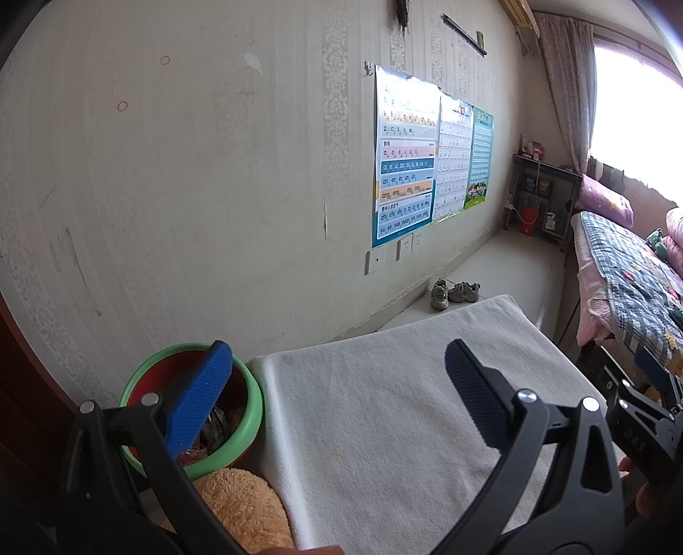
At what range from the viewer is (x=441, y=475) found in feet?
0.744

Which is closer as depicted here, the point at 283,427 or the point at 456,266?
the point at 283,427

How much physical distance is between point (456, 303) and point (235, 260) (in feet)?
3.489

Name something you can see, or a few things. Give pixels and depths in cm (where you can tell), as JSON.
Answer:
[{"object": "orange plush cloth", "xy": [243, 508]}, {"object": "white towel", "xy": [384, 427], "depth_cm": 29.8}]

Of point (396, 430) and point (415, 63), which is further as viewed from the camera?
point (415, 63)

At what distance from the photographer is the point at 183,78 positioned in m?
0.318

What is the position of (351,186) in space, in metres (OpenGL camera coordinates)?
(0.029, 0.228, -0.707)

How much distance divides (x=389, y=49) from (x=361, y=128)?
0.987 ft

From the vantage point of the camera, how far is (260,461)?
0.239 metres

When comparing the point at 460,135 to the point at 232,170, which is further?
the point at 460,135

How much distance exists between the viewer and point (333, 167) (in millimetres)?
641

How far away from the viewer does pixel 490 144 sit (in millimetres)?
1351

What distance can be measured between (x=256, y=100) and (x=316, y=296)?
1.823 feet

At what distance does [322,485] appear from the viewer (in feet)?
0.745

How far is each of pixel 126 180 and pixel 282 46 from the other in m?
0.417

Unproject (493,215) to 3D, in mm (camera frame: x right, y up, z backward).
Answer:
(1236, 435, -1845)

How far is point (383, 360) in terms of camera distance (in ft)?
1.317

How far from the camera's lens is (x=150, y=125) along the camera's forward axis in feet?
1.046
